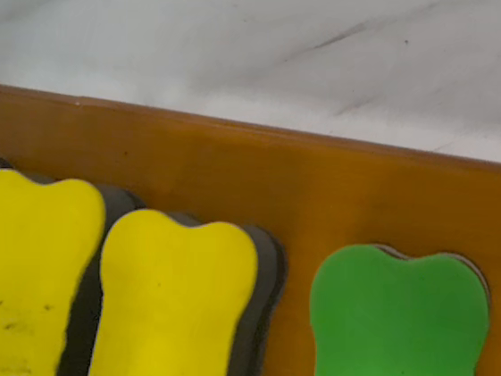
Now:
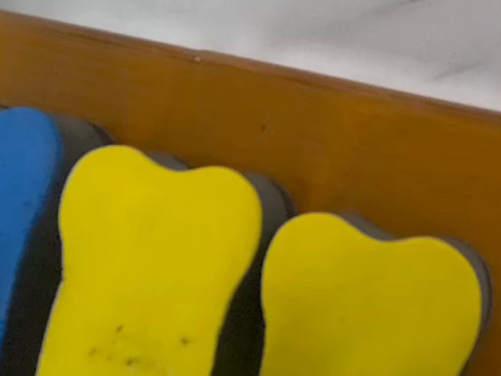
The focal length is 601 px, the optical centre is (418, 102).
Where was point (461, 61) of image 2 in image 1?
[357, 97]
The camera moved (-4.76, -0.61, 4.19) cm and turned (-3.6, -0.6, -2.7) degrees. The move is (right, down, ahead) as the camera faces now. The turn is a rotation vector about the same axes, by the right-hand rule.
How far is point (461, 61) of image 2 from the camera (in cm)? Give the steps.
Same point in image 1: (357, 97)
Lens distortion: small
Corrected for the turn = (357, 97) rotated by (3.6, 0.6, 2.7) degrees = (364, 56)
Disparity in x = 364 - 461 = -97 px
Pixels from centre = 364 - 418 = -54 px
Depth = (focal length · move right - pixels from centre · move ahead) / disparity = (601 · (-4.76) - (-54) · 4.19) / (-97) = (-2860.76 - (-226.26)) / (-97) = -2634.5 / (-97) = 27.2 cm
